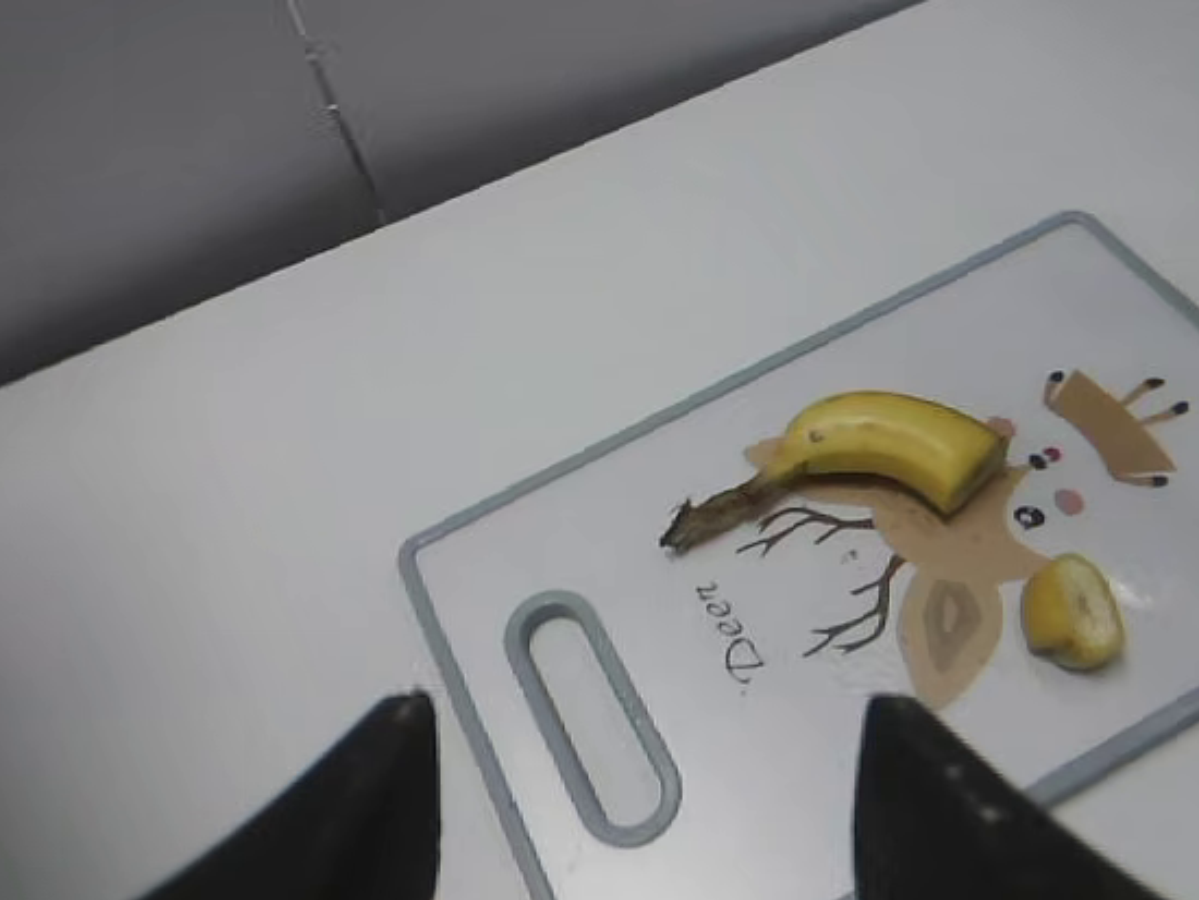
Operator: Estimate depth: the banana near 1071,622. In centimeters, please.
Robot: 38.9 centimeters
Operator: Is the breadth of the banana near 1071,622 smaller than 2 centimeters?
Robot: nope
